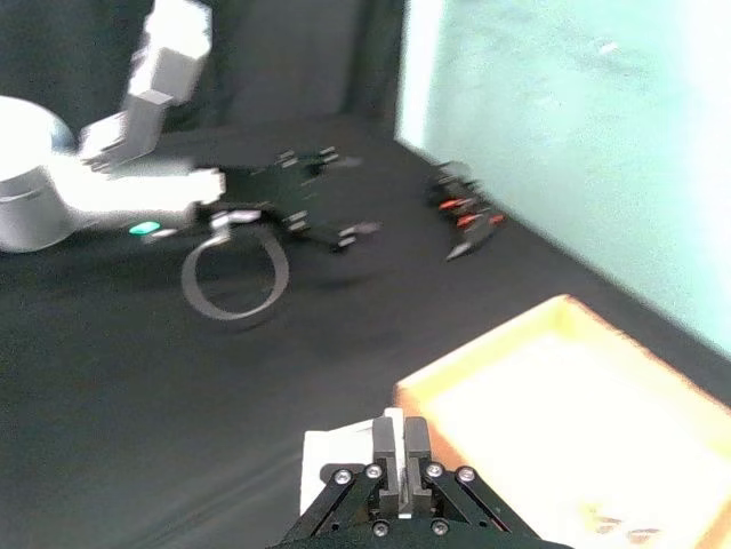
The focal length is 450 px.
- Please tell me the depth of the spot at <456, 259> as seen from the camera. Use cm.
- 52.7 cm
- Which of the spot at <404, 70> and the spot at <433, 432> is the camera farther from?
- the spot at <404, 70>
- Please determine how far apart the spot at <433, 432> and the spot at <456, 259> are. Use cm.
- 25.8 cm
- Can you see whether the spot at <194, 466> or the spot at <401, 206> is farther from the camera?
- the spot at <401, 206>
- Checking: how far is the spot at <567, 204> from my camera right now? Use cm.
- 85.8 cm
